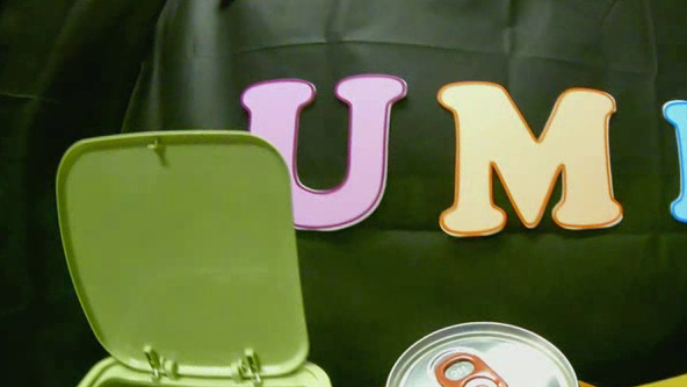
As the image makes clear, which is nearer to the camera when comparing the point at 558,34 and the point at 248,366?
the point at 248,366

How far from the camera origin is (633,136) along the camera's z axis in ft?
1.638

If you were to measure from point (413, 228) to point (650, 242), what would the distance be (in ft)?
1.473

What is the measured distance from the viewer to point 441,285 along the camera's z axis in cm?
60.4

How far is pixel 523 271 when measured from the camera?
1.860 ft

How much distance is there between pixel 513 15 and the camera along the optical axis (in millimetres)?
573

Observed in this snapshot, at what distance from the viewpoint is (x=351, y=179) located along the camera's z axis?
0.629m

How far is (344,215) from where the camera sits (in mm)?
635

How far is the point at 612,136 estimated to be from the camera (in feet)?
1.678

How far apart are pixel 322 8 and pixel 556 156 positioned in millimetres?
556

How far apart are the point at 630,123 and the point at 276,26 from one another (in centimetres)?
72.4

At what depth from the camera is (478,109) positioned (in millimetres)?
576

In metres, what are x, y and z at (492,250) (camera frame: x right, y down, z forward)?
(0.250, 0.112, 0.579)

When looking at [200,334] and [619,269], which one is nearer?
[200,334]

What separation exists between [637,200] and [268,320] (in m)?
0.633

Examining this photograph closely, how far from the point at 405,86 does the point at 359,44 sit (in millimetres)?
135

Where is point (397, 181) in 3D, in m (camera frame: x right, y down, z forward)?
(0.090, -0.022, 0.611)

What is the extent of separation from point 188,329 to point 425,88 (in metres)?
0.539

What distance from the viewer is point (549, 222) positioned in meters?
0.550

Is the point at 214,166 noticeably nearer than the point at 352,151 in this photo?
Yes

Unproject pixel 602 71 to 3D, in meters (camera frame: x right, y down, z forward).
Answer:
(0.454, -0.272, 0.519)
